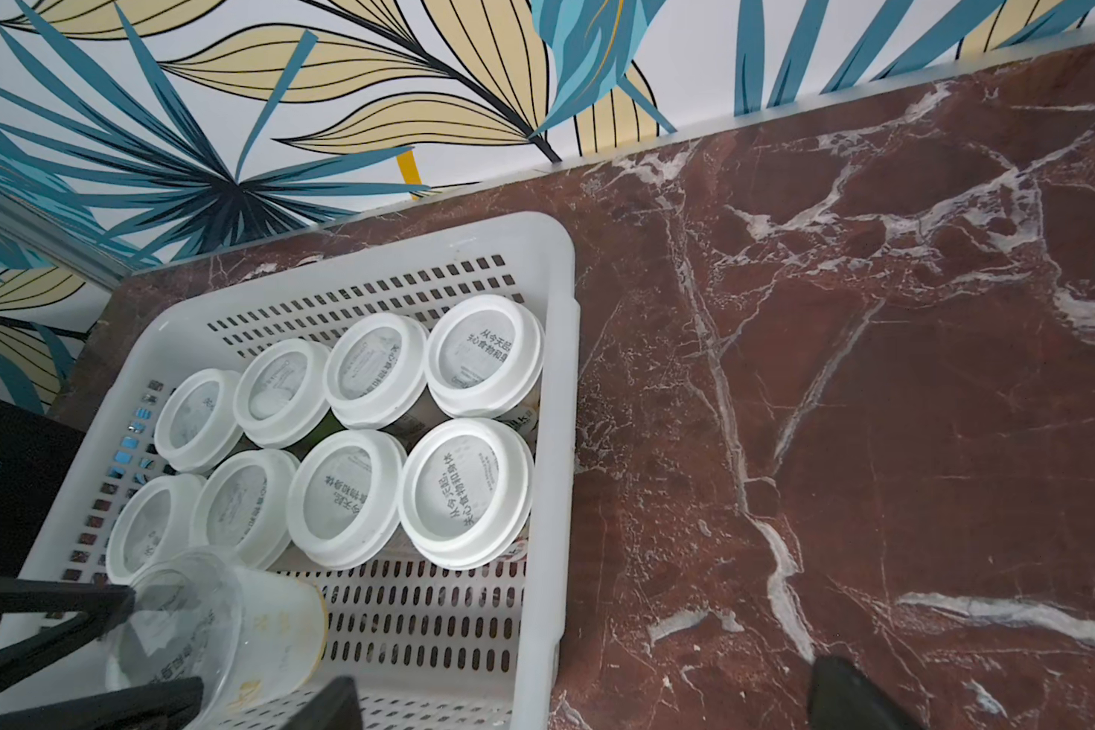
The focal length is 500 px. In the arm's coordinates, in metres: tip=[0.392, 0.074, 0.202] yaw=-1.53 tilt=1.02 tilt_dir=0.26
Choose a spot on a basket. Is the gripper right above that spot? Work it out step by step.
Basket: pixel (441, 641)
Going straight down, the gripper lands at: (712, 696)
Offset right in the image ~ -0.157 m
Offset up in the image ~ 0.025 m
Image right, in the arm's axes = (cos(yaw), sin(yaw)) = (cos(-1.53), sin(-1.53)) = (0.041, -0.999)
Image up, in the arm's axes = (-sin(yaw), cos(yaw)) = (0.999, 0.041)
Move = offset right * image right + offset up * image up = -0.157 * (0.041, -0.999) + 0.025 * (0.999, 0.041) = (0.019, 0.158) m
Target = tip + move = (0.392, 0.074) + (0.019, 0.158) = (0.411, 0.232) m
Distance to move = sqrt(0.019**2 + 0.158**2) = 0.159 m
Lined up (within 0.02 m)? 0.159 >= 0.02, so no
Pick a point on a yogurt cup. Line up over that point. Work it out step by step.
Yogurt cup: pixel (486, 340)
Going straight down, the gripper lands at: (712, 696)
Offset right in the image ~ -0.097 m
Offset up in the image ~ 0.162 m
Image right, in the arm's axes = (cos(yaw), sin(yaw)) = (cos(-1.53), sin(-1.53)) = (0.041, -0.999)
Image up, in the arm's axes = (-sin(yaw), cos(yaw)) = (0.999, 0.041)
Move = offset right * image right + offset up * image up = -0.097 * (0.041, -0.999) + 0.162 * (0.999, 0.041) = (0.158, 0.104) m
Target = tip + move = (0.392, 0.074) + (0.158, 0.104) = (0.550, 0.178) m
Distance to move = sqrt(0.158**2 + 0.104**2) = 0.189 m
Lined up before the move (within 0.02 m)? 0.189 >= 0.02, so no
